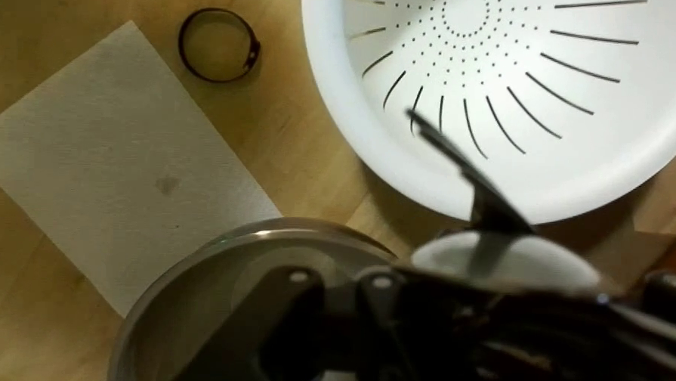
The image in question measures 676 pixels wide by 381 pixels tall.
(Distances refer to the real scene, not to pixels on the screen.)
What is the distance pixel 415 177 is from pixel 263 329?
0.24 m

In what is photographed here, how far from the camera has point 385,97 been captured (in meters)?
0.43

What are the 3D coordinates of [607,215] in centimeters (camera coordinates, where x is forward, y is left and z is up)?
(52.5, -26.0, -2.4)

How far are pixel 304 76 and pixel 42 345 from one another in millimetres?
348

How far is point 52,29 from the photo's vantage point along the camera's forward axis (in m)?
0.45

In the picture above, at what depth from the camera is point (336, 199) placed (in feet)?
1.65

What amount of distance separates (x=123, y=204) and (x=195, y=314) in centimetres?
14.7

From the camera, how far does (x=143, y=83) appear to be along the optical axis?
46.1 centimetres

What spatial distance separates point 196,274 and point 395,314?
0.930 feet

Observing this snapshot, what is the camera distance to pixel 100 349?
0.53 m

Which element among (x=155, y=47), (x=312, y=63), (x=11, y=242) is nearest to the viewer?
(x=312, y=63)

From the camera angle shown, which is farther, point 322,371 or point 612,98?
point 612,98

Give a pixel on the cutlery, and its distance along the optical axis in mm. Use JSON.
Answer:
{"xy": [510, 260], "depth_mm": 136}

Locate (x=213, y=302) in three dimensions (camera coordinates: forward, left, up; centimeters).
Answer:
(39.6, 8.8, -8.0)

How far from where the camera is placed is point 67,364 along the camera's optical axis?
0.53m

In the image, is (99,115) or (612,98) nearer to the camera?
(612,98)

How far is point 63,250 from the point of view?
1.633 ft

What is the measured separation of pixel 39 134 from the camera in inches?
18.35
